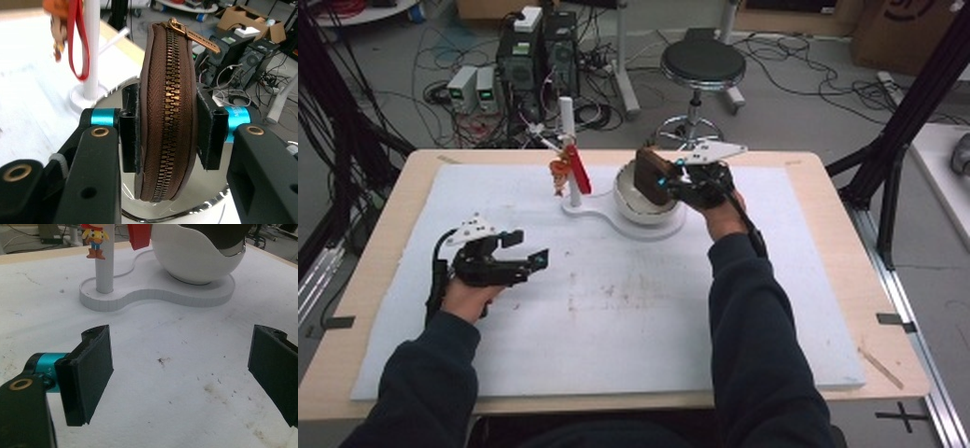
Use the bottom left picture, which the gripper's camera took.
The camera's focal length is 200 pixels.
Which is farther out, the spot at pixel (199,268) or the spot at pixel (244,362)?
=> In terms of distance to the camera, between the spot at pixel (199,268) and the spot at pixel (244,362) the larger belongs to the spot at pixel (199,268).
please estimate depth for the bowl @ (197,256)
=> The estimated depth of the bowl @ (197,256) from the camera is 241 millimetres.
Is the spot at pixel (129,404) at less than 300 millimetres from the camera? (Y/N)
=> Y
